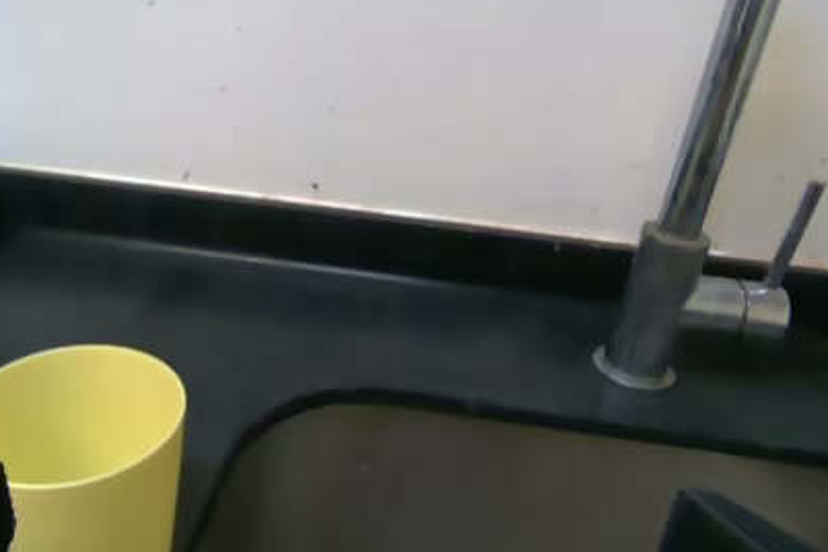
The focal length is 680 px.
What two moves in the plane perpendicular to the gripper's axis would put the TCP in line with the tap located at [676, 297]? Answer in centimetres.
Right: 18.2cm; down: 11.2cm
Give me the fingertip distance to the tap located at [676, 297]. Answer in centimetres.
Approximately 33.2cm
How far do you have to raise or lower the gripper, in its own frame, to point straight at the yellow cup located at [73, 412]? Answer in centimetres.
Down: 9.5cm
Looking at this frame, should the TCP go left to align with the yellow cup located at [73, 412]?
Yep
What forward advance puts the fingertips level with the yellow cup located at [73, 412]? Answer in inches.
Approximately 5.2in
